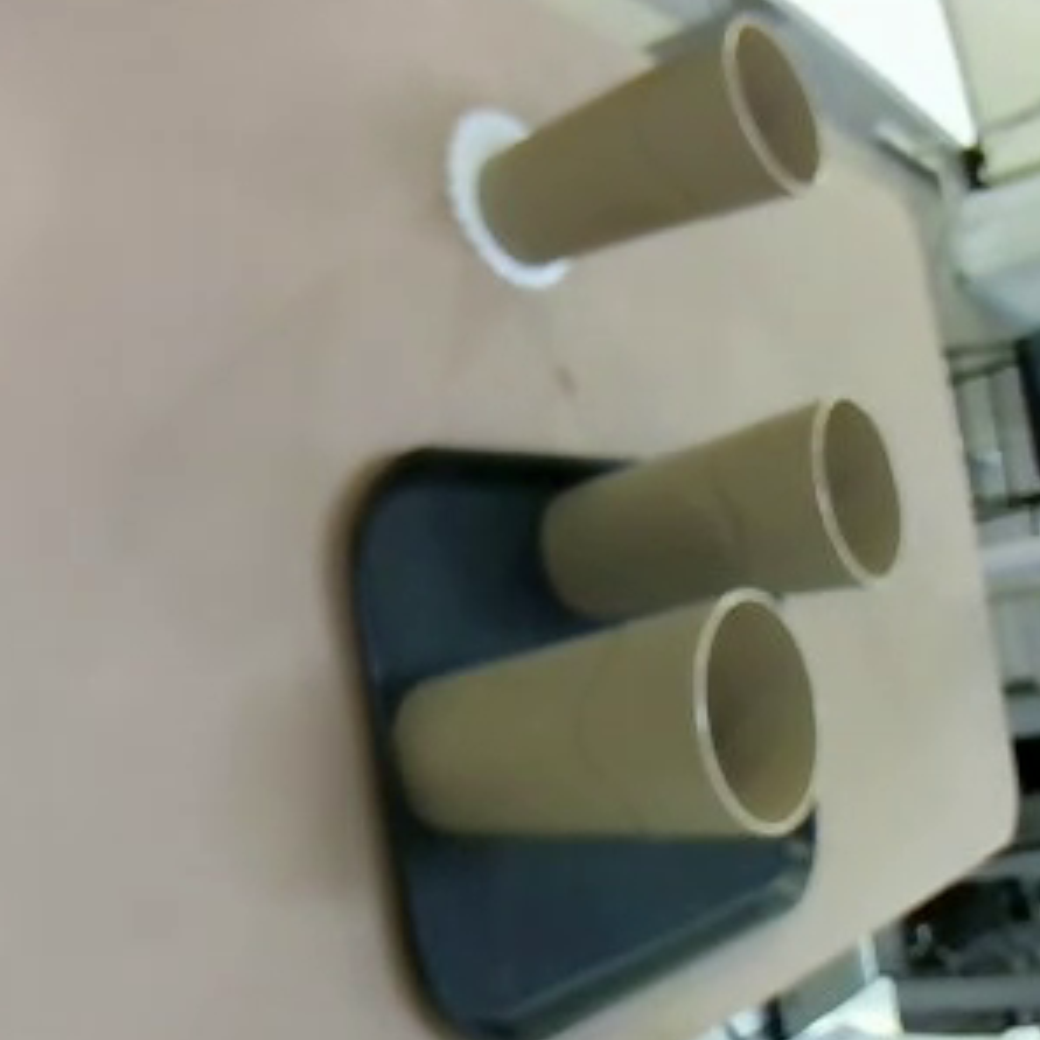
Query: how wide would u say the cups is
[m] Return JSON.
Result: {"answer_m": 0.073}
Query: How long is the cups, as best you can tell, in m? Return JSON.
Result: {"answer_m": 0.167}
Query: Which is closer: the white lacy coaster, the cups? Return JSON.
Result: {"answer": "cups"}
